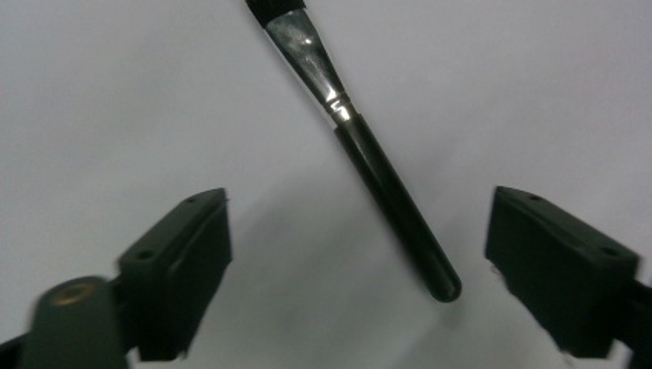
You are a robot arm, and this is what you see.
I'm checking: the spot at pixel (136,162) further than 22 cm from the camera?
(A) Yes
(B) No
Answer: (B) No
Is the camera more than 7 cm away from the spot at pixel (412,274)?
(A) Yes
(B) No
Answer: (A) Yes
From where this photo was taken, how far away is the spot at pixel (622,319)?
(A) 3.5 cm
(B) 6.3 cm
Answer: (B) 6.3 cm
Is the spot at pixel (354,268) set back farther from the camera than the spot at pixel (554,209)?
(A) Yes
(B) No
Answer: (A) Yes
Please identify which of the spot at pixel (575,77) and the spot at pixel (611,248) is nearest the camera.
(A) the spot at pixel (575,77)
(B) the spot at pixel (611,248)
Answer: (B) the spot at pixel (611,248)
